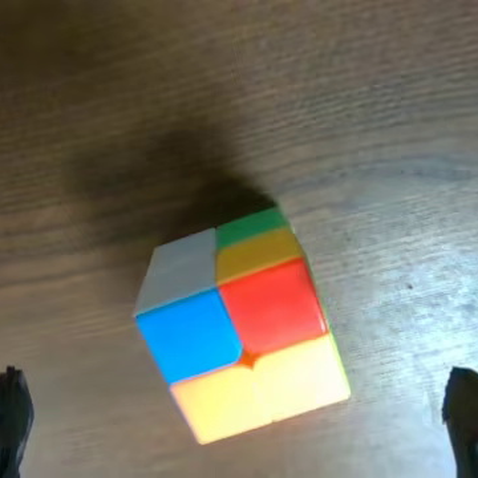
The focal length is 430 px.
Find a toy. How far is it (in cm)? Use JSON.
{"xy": [233, 324], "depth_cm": 12.0}
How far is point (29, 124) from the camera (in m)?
0.149
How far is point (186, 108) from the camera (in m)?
0.149
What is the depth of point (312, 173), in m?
0.158
